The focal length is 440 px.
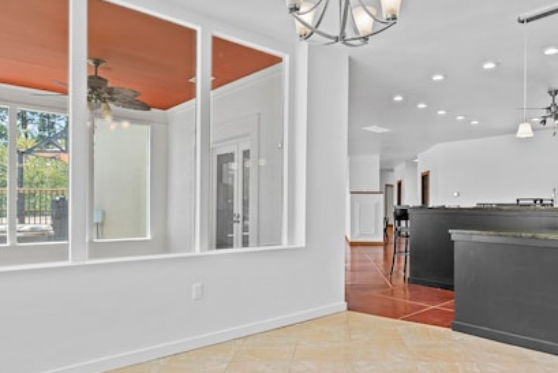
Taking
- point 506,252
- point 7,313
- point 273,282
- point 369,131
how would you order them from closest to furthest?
point 7,313, point 506,252, point 273,282, point 369,131

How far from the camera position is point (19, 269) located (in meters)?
2.81

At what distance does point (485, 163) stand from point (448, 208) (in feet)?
17.0

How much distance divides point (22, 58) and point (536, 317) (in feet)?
13.6

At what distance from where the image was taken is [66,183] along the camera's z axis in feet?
10.3

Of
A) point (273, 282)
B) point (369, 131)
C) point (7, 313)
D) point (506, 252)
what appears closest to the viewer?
point (7, 313)

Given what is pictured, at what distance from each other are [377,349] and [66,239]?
92.6 inches

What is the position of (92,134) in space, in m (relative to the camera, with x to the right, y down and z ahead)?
(-1.33, -0.37, 3.37)

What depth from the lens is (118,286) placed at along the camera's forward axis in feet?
10.3

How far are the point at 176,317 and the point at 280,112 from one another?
83.5 inches

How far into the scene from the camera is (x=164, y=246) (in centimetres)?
360

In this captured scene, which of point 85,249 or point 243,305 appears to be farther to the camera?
point 243,305

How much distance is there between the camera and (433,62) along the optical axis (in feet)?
15.7

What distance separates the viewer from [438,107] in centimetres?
705

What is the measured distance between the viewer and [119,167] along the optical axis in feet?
12.2

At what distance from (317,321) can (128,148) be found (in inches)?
90.1

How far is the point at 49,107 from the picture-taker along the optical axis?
10.5ft

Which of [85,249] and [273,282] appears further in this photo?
[273,282]

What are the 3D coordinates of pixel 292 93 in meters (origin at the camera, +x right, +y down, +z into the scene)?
(0.15, -0.90, 4.36)

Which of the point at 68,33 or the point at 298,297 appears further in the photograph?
the point at 298,297

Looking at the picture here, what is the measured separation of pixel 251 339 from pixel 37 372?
59.0 inches

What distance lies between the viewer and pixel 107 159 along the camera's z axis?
142 inches

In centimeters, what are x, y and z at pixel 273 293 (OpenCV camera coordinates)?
(-4, 97, 397)
